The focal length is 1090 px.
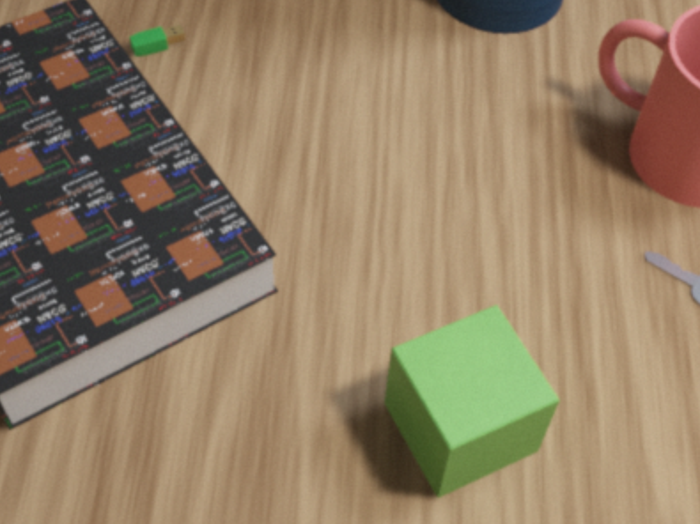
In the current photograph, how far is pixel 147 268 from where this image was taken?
545 mm

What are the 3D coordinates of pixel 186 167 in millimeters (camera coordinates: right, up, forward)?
(-87, 50, 583)

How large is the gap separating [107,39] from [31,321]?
0.626ft

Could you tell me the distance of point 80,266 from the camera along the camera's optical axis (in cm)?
54.5

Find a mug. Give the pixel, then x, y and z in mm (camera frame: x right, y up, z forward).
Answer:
(697, 123), at (185, 74, 574)

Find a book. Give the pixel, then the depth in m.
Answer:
[54,204], 0.566 m

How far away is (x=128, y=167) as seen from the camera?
1.908 feet

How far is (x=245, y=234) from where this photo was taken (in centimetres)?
55.9

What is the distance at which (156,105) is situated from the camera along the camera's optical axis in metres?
0.607

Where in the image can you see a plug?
[156, 39]

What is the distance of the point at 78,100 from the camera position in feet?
1.993

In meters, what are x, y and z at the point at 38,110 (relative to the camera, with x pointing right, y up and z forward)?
(-0.170, 0.083, 0.602)

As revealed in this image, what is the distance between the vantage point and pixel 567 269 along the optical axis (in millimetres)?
595

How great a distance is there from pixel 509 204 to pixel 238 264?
167mm

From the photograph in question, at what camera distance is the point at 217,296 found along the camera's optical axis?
553mm
